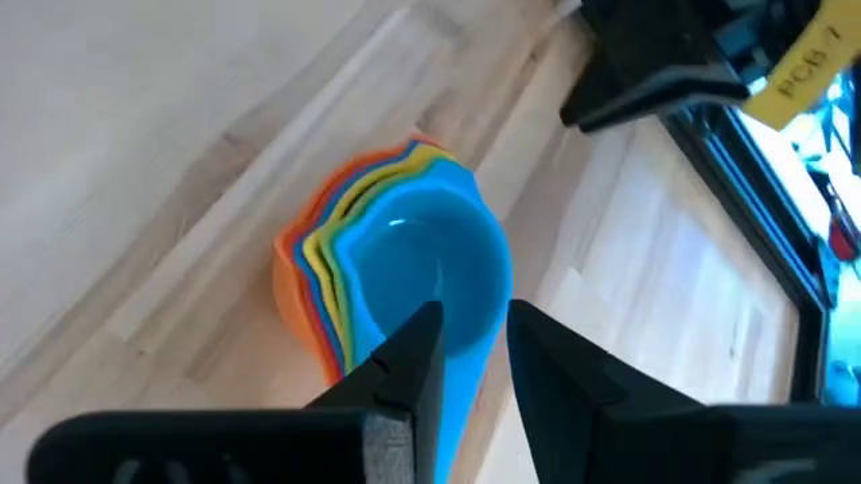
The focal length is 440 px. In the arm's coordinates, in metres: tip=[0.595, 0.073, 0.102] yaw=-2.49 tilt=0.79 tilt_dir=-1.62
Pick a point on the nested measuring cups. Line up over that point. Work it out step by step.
Nested measuring cups: at (397, 274)
Where the gripper would land: (338, 326)
Gap right in the image ≈ 0.000 m
Gap up in the image ≈ 0.016 m
Image right, in the arm's axes = (cos(yaw), sin(yaw)) = (cos(-2.49), sin(-2.49)) = (-0.795, -0.606)
Image up, in the arm's axes = (-sin(yaw), cos(yaw)) = (0.606, -0.795)
Move = gap right * image right + gap up * image up = 0.000 * (-0.795, -0.606) + 0.016 * (0.606, -0.795) = (0.010, -0.013) m
Goal = tip + move = (0.595, 0.073) + (0.010, -0.013) = (0.605, 0.060) m
Length of the move = sqrt(0.010^2 + (-0.013)^2) = 0.016 m
Lined up already (within 0.02 m)? 0.016 < 0.02, so yes
